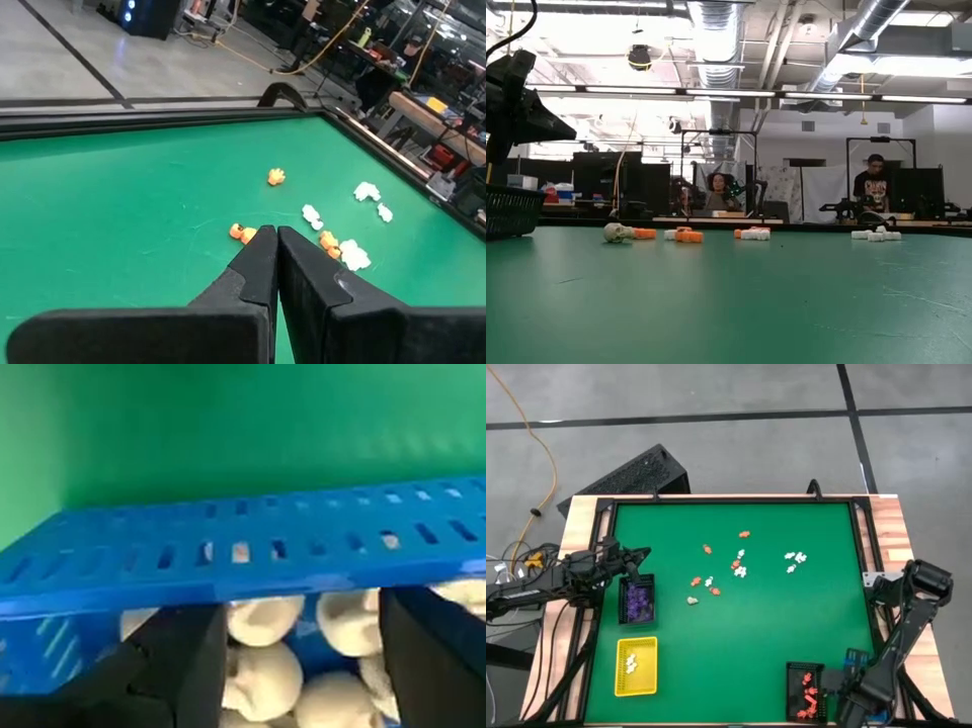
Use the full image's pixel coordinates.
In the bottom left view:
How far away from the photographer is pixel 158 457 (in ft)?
0.45

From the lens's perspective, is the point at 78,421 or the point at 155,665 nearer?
the point at 155,665

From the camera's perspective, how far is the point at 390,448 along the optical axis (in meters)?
0.13

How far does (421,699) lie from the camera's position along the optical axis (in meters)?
0.09

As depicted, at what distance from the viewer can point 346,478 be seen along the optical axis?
139mm

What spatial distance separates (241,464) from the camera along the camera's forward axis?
5.40 inches

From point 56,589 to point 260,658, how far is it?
2.56 inches

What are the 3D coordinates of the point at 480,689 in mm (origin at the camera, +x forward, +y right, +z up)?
(68, 29, -17)

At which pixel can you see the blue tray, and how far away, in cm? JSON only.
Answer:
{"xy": [358, 560], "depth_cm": 9.5}

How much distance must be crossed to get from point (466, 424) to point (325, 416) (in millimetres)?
34

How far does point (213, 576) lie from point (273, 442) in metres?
0.05

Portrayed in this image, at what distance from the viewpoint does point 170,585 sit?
9.2 cm

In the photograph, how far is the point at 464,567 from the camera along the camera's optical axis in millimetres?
91

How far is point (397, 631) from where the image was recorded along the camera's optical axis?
94 millimetres

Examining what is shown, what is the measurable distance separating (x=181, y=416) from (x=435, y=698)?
8.4 cm

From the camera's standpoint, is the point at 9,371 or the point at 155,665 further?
the point at 9,371

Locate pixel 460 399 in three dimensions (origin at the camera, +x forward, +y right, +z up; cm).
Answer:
(12.7, 5.1, 3.5)
